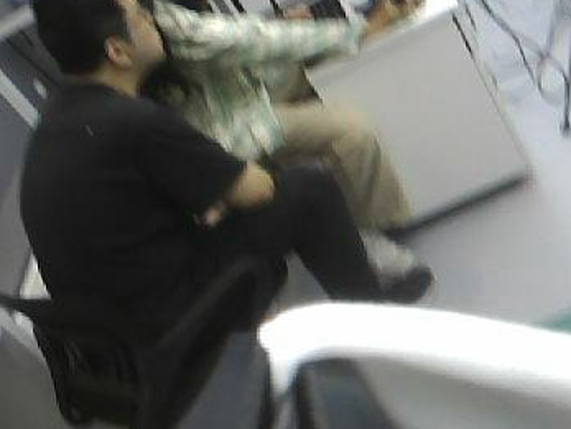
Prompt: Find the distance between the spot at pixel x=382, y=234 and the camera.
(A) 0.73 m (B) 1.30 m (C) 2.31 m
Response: C

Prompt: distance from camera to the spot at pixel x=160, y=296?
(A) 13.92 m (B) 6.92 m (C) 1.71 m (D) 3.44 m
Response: C

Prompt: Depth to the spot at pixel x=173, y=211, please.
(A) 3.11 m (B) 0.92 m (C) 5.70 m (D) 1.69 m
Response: D

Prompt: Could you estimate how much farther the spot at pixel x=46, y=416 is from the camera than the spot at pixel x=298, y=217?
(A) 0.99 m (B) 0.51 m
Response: B

